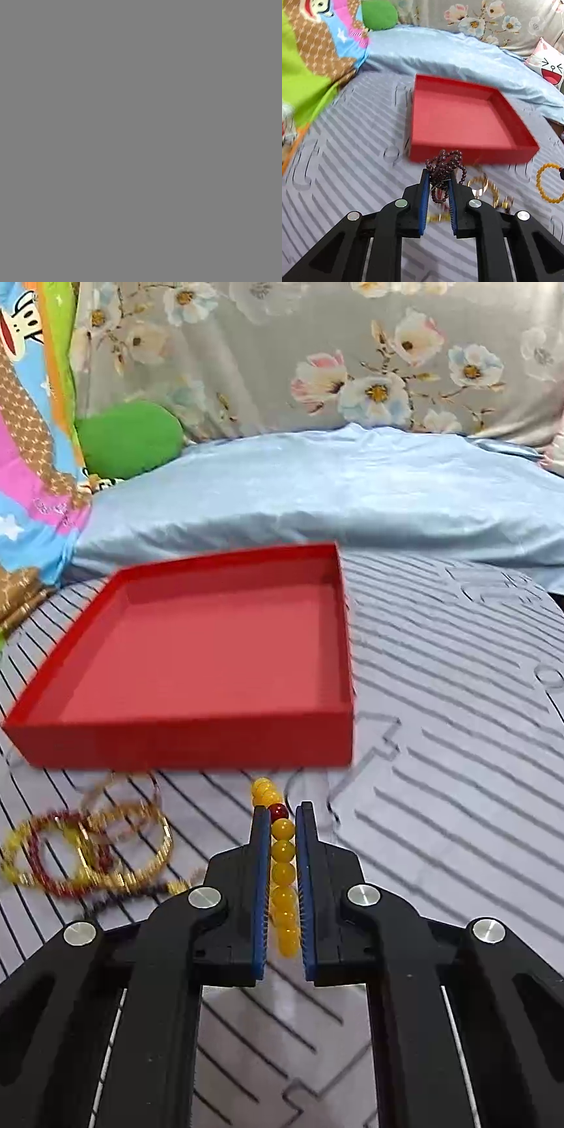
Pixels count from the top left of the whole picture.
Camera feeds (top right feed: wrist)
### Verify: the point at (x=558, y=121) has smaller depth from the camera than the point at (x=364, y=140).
no

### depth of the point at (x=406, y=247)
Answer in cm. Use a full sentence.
The camera sees the point at (x=406, y=247) at a depth of 15.9 centimeters.

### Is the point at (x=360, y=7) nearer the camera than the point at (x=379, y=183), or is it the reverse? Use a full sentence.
Comparing the point at (x=360, y=7) and the point at (x=379, y=183), the smaller distance from the camera belongs to the point at (x=379, y=183).

